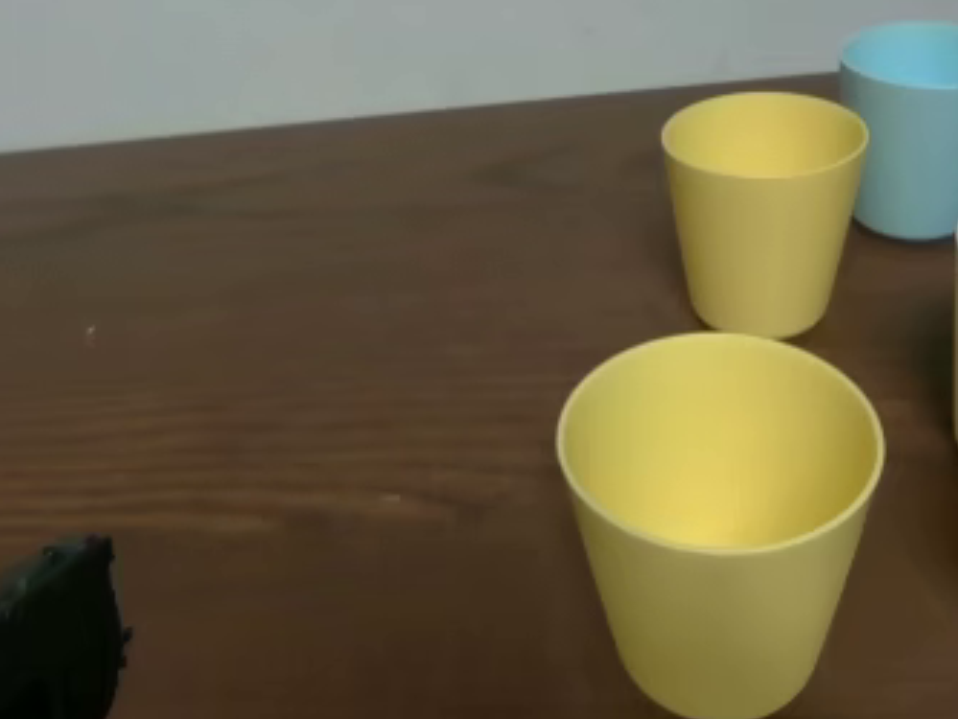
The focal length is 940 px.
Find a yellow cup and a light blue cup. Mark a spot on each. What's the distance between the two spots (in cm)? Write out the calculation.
Yellow cup: at (720, 432), depth ≈ 26.7 cm
Light blue cup: at (945, 104), depth ≈ 38.1 cm
Difference across the image ≈ 15.9 cm
Depth difference = 38.1 - 26.7 = 11.4 cm
Total distance = √(difference across the image² + depth difference²) = √(15.9² + 11.4²) = 19.6 cm
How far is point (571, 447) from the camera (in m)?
0.233
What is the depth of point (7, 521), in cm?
33.4
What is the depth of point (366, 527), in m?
0.318
